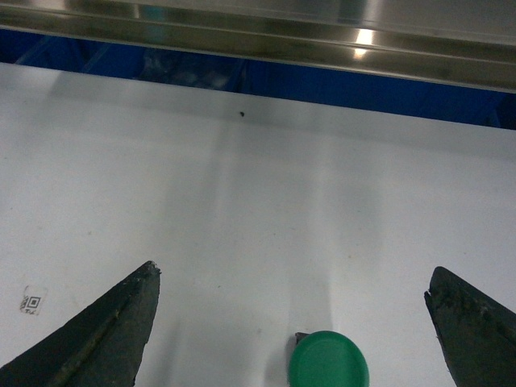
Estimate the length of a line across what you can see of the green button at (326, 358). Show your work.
Actual size: about 3.6 cm
Opposite edges: (290, 358), (364, 358)
Size in pixels = 364 - 290 = 74 px
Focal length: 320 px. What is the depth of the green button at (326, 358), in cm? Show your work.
Depth = focal length * actual size / size in pixels = 320 * 3.6 / 74 = 15.6 cm
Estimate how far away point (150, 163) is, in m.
0.296
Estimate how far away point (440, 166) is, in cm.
30.0
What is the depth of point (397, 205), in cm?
27.8
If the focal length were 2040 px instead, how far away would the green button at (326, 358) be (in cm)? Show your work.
Depth = focal length * actual size / size in pixels = 2040 * 3.6 / 74 = 99.2 cm
